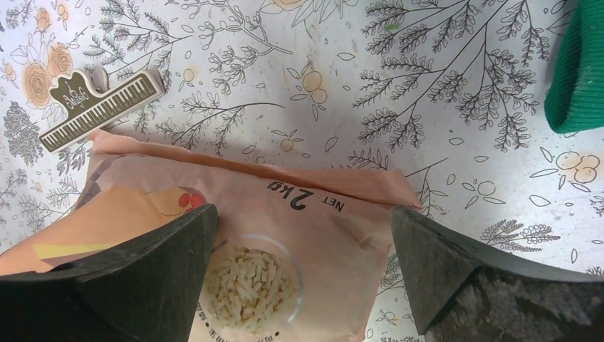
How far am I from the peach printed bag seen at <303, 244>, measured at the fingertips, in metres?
0.024 metres
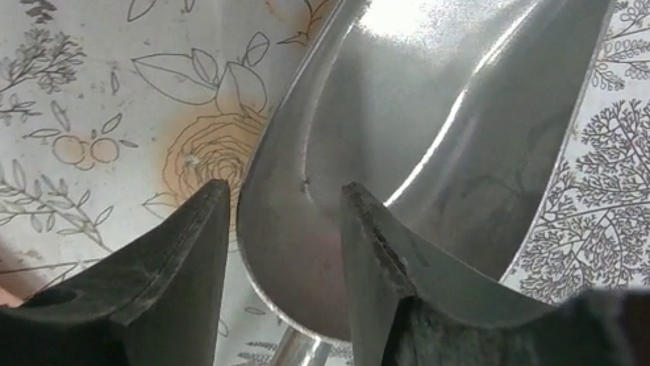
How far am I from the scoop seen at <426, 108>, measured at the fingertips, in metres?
0.049 metres
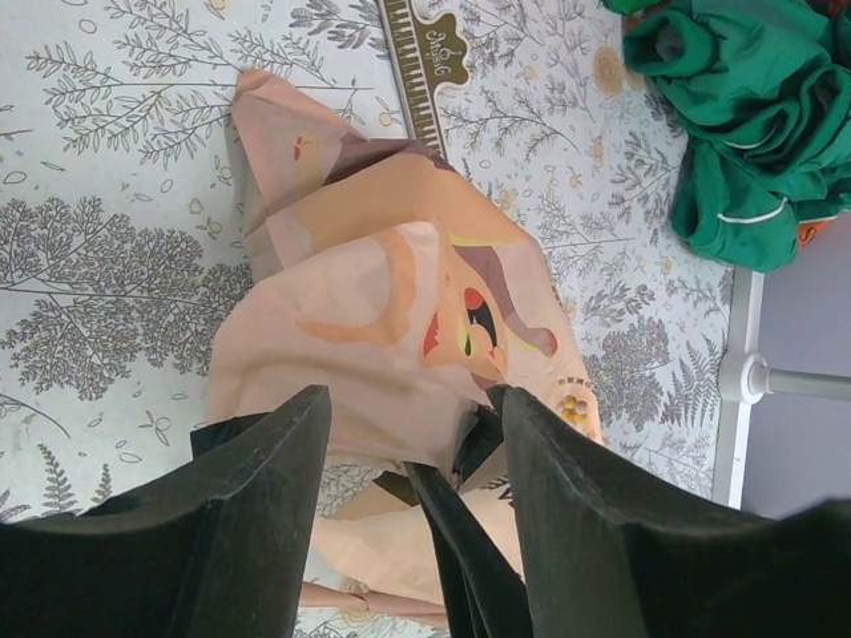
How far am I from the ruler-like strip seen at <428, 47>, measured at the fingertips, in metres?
0.265 metres
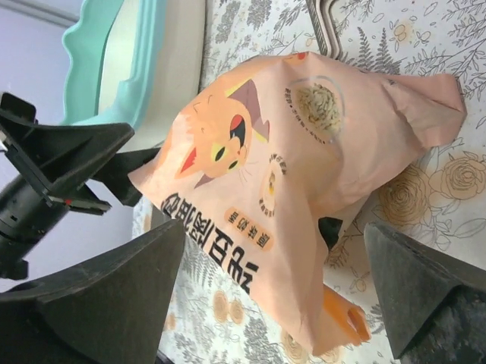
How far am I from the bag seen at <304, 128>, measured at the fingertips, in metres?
0.083 metres
